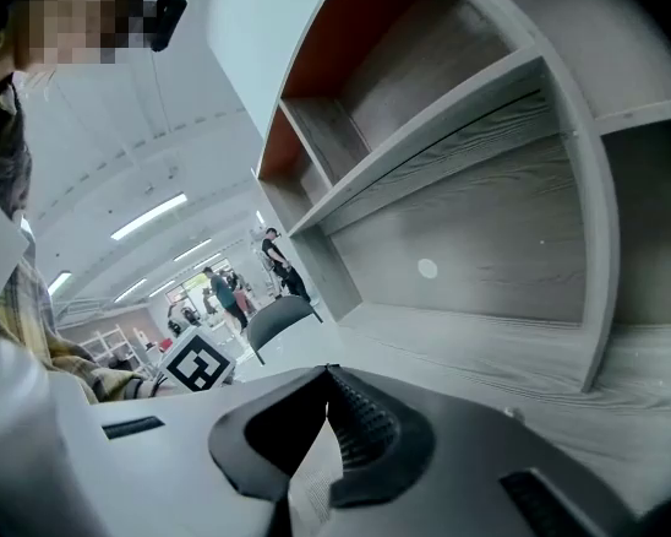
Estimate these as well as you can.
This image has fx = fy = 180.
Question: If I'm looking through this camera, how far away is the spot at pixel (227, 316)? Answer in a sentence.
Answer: I'd estimate 352.9 centimetres.

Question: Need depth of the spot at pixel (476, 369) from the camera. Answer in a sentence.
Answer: Its depth is about 22.3 centimetres.

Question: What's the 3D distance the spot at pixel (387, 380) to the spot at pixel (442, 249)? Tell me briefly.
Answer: ~32.6 centimetres

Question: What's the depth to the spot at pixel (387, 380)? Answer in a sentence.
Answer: The depth is 8.8 centimetres.

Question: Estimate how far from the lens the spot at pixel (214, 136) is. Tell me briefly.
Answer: Estimated at 181.1 centimetres.

